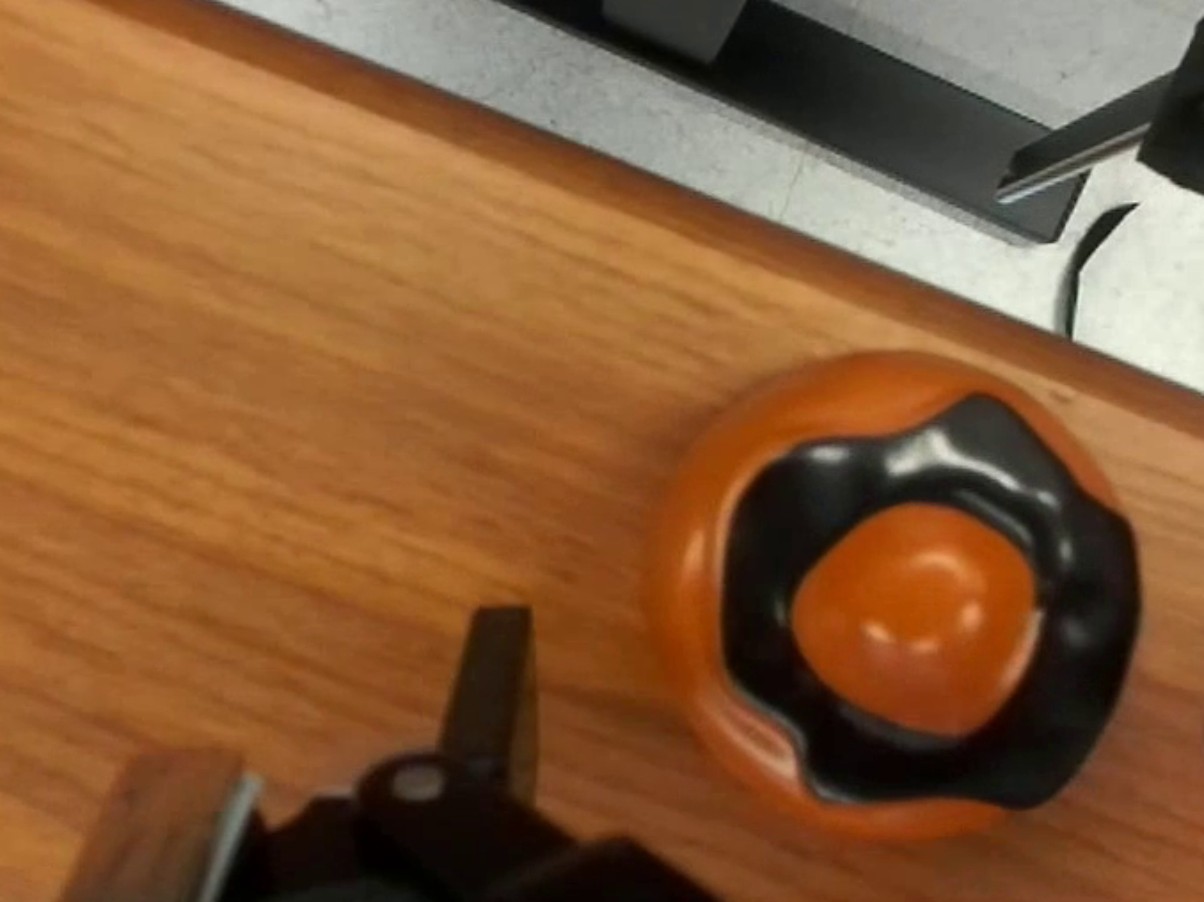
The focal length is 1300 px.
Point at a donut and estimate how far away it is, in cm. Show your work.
Location: (897, 599)
Endpoints: (643, 596), (1137, 596)
Span in pixels = 1137 − 643 = 494 px
Physical span ≈ 6.7 cm
Distance from the camera = focal length × physical span ÷ span in pixels = 1300 × 6.7 ÷ 494 = 17.6 cm
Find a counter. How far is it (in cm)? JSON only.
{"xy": [48, 316], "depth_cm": 18.4}
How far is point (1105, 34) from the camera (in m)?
1.00
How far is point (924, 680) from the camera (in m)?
0.17
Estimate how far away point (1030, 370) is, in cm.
19.6
